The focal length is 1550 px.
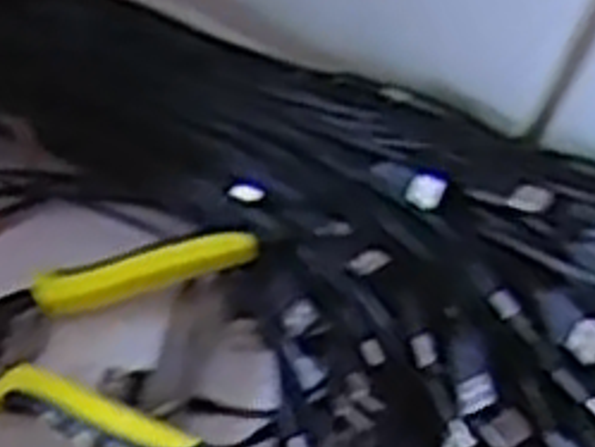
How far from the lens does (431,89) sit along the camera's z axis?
676 mm

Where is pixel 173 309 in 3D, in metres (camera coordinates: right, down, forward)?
(-0.049, 0.034, 0.608)

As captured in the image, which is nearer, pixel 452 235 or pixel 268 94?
pixel 452 235

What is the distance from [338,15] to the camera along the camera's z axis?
69.5 centimetres

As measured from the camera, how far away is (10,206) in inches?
25.31

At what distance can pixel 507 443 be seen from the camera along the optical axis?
21.35 inches

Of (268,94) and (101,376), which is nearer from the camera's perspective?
(101,376)

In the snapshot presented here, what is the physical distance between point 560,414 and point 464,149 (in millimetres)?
126

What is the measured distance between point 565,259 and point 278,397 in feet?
0.388

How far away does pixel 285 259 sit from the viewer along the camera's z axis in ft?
1.976

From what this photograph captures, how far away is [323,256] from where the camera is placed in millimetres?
596

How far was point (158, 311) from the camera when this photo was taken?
609 mm

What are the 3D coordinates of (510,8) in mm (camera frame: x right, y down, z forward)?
(84, -85, 616)

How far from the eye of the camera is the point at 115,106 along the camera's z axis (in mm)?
663

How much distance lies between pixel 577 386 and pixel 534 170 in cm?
10.2

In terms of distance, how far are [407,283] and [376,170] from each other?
2.36 inches

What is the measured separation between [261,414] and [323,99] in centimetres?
14.5

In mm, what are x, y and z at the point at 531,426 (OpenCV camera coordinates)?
(81, 70, 541)

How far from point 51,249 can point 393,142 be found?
0.483ft

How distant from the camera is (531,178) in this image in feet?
1.969
